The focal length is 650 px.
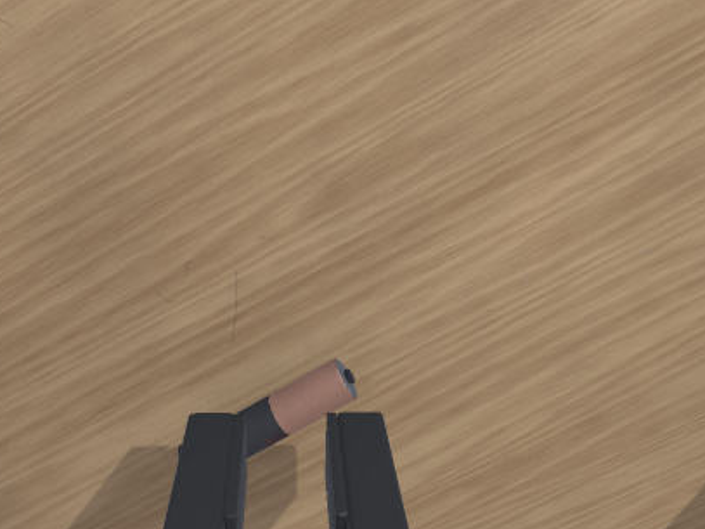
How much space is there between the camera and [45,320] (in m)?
0.143

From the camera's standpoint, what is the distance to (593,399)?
166 millimetres

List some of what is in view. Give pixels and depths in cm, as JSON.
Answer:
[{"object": "battery", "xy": [297, 404], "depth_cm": 14.7}]

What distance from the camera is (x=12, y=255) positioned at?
137 millimetres

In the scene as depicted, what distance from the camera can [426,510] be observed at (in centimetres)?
17.4

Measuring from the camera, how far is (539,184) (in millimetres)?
144

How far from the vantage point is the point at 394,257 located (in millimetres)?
147

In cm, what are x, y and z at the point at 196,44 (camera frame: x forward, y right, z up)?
(12.5, -3.1, 4.4)

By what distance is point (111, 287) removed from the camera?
0.142 metres

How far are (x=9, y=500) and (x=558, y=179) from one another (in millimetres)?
154

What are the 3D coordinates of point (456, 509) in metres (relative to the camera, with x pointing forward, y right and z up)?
(0.175, 0.027, -0.064)

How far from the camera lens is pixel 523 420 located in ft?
0.546
